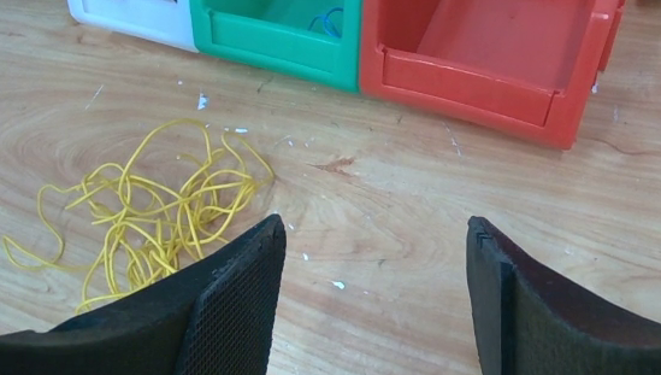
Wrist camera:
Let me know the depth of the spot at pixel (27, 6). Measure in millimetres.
roughly 476 millimetres
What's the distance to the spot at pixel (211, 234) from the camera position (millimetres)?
roughly 322 millimetres
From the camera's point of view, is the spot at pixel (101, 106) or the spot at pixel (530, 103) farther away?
the spot at pixel (101, 106)
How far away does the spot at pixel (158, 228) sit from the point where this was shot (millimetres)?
roughly 334 millimetres
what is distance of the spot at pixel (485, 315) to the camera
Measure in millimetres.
roughly 114 millimetres
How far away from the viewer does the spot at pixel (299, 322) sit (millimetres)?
roughly 283 millimetres
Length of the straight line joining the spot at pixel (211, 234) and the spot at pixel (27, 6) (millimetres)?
roughly 307 millimetres
